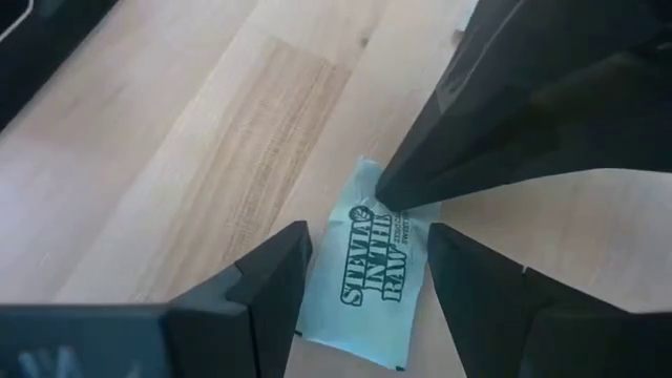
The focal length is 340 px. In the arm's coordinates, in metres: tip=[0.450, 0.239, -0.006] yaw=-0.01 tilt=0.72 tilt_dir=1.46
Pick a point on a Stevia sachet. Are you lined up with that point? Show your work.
Stevia sachet: pixel (370, 275)
Where the gripper would land if lowered vertically: (369, 244)
Gap right in the picture ≈ 0.000 m
Gap up in the picture ≈ -0.010 m
Picture right, in the arm's axes = (cos(yaw), sin(yaw)) = (cos(-0.01), sin(-0.01)) = (1.000, -0.010)
Picture up, in the arm's axes = (-sin(yaw), cos(yaw)) = (0.010, 1.000)
Move = gap right × picture right + gap up × picture up = 0.000 × (1.000, -0.010) + (-0.010) × (0.010, 1.000) = (0.000, -0.010) m
Target = tip + move = (0.450, 0.239) + (0.000, -0.010) = (0.450, 0.229) m
Distance to move = √(0.000² + (-0.010)²) = 0.010 m
Lined up (within 0.02 m)? 0.010 < 0.02, so yes
